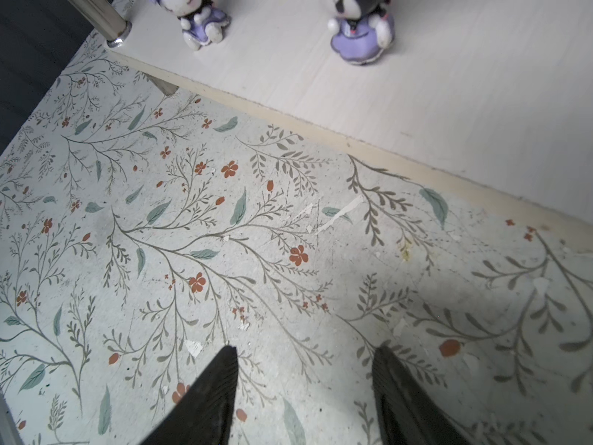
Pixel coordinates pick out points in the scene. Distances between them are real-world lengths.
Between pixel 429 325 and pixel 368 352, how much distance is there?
0.122 feet

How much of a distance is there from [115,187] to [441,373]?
0.335 metres

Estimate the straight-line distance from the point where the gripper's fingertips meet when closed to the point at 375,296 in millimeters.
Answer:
74

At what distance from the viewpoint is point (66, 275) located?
0.268m

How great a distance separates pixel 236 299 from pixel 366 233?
104 mm

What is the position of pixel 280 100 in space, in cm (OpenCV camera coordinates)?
(-0.9, -6.6, 14.2)

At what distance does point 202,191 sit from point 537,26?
0.778 ft

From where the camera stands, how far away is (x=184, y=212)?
9.23 inches

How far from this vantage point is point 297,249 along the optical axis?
18.2 cm

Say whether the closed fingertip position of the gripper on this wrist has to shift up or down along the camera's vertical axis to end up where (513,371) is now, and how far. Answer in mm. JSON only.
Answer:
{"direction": "down", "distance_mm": 20}

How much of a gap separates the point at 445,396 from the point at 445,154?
0.114m

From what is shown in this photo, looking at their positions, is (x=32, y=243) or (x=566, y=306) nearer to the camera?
(x=566, y=306)

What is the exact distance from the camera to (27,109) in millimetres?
487

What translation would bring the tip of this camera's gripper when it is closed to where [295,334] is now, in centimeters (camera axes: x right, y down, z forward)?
(-0.3, 2.0, 6.9)

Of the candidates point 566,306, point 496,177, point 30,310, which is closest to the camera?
point 496,177

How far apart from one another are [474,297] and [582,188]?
0.074 m

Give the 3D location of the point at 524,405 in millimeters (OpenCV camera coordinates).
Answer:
(107, 80, 115)

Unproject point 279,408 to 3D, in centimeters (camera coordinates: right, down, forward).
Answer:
(-1.0, 10.6, 15.5)

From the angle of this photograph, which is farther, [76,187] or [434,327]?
[76,187]

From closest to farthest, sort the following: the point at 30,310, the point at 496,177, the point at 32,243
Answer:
1. the point at 496,177
2. the point at 30,310
3. the point at 32,243

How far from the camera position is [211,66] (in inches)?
6.98

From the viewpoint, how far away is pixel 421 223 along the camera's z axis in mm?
156

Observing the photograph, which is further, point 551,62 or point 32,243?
point 32,243

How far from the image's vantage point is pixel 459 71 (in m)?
0.107

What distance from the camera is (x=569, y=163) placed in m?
0.082

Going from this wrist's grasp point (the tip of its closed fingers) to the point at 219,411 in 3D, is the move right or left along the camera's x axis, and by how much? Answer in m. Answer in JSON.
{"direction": "left", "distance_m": 0.026}

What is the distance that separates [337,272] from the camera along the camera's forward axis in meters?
0.167
